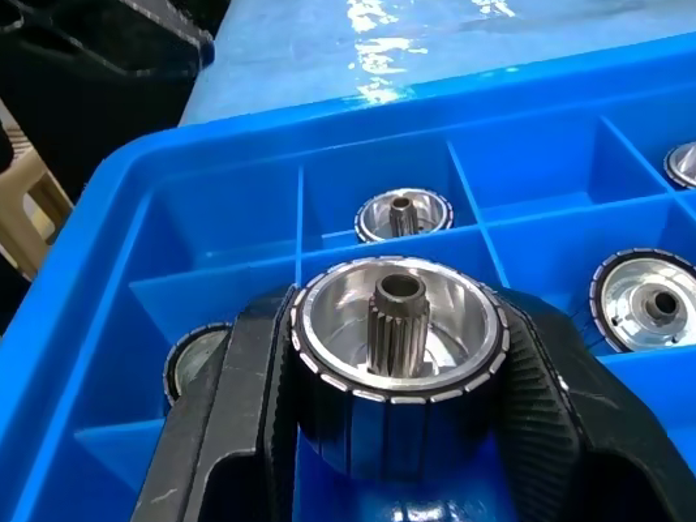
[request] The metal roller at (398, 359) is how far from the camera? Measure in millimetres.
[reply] 76
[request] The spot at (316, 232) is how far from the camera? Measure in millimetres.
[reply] 171
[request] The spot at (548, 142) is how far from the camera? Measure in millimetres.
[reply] 171
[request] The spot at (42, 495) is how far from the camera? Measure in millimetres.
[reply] 95
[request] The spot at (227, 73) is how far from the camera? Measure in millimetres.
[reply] 357
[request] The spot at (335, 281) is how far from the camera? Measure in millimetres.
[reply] 87
